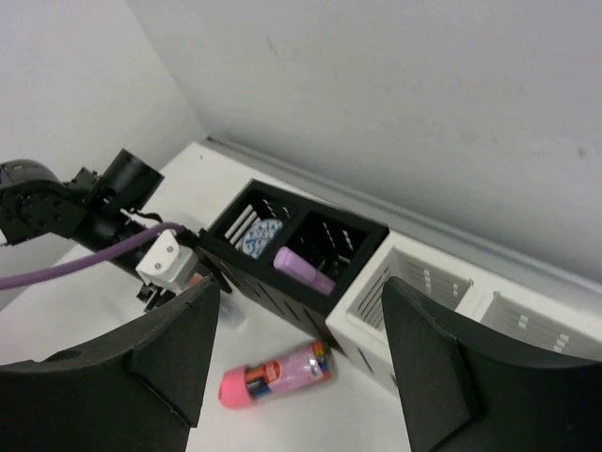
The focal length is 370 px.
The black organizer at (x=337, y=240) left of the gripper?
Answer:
No
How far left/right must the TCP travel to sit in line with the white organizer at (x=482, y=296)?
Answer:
5.4 in to the right
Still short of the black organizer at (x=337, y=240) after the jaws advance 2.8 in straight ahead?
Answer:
Yes
